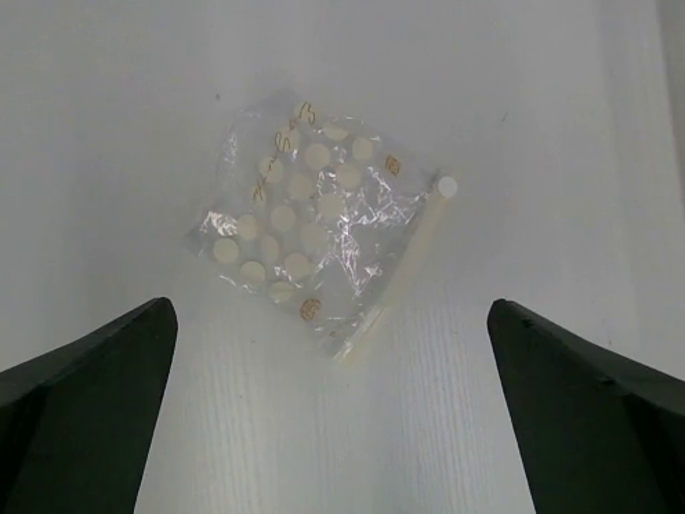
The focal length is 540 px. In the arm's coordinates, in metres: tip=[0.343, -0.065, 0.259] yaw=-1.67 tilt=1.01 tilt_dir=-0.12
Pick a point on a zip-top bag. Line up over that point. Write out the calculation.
Zip-top bag: pixel (314, 220)
Going straight down, the gripper lands at: (329, 319)
Gap right in the picture ≈ -0.013 m
Gap up in the picture ≈ 0.073 m
Picture right, in the arm's axes = (cos(yaw), sin(yaw)) = (cos(-1.67), sin(-1.67)) = (-0.099, -0.995)
Picture up, in the arm's axes = (-sin(yaw), cos(yaw)) = (0.995, -0.099)
Move = gap right * picture right + gap up * picture up = -0.013 * (-0.099, -0.995) + 0.073 * (0.995, -0.099) = (0.074, 0.006) m
New position = tip + move = (0.343, -0.065) + (0.074, 0.006) = (0.417, -0.059) m
Length of the move = sqrt(0.074^2 + 0.006^2) = 0.074 m
Lined up to begin with (within 0.02 m)? 0.074 >= 0.02, so no
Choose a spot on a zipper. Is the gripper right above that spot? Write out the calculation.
Zipper: pixel (403, 261)
Going straight down, the gripper lands at: (329, 319)
Gap right in the picture ≈ 0.054 m
Gap up in the picture ≈ 0.044 m
Picture right, in the arm's axes = (cos(yaw), sin(yaw)) = (cos(-1.67), sin(-1.67)) = (-0.099, -0.995)
Picture up, in the arm's axes = (-sin(yaw), cos(yaw)) = (0.995, -0.099)
Move = gap right * picture right + gap up * picture up = 0.054 * (-0.099, -0.995) + 0.044 * (0.995, -0.099) = (0.038, -0.058) m
New position = tip + move = (0.343, -0.065) + (0.038, -0.058) = (0.381, -0.123) m
Length of the move = sqrt(0.038^2 + (-0.058)^2) = 0.069 m
Lined up (within 0.02 m)? 0.069 >= 0.02, so no
